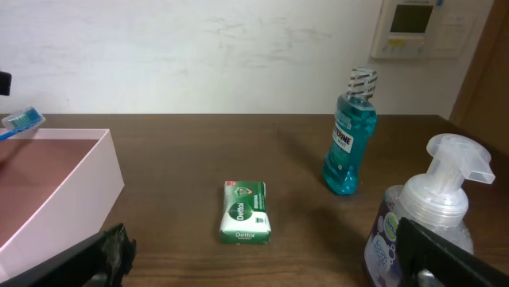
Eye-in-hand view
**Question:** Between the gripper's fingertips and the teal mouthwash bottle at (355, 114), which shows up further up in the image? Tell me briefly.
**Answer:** In the image, the teal mouthwash bottle at (355, 114) appears further up.

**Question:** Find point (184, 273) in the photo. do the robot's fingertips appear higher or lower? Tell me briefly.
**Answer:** The robot's fingertips are higher in the photo.

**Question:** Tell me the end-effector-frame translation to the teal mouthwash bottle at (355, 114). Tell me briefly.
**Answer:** Move 0.130 m right, 0.032 m down and 0.243 m forward.

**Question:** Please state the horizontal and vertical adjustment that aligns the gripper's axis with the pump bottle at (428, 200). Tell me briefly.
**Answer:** You'd move 0.132 m right and 0.049 m down.

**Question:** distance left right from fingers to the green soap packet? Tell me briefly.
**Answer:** Close to 0.009 m left.

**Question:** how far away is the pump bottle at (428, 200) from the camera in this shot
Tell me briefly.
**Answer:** About 0.193 m from the camera.

